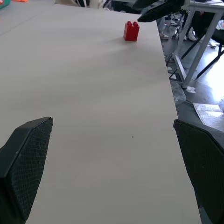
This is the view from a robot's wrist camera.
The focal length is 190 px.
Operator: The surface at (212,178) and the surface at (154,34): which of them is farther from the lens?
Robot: surface at (154,34)
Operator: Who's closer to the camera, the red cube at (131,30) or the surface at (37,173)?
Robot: surface at (37,173)
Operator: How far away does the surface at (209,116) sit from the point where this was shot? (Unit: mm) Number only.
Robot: 1295
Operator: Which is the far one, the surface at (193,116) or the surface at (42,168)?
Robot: surface at (193,116)
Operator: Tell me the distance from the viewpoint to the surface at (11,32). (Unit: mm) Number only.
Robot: 432
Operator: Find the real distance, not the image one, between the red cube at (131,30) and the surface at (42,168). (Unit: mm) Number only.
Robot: 432
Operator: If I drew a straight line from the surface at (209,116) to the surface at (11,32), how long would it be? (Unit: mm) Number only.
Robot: 1273
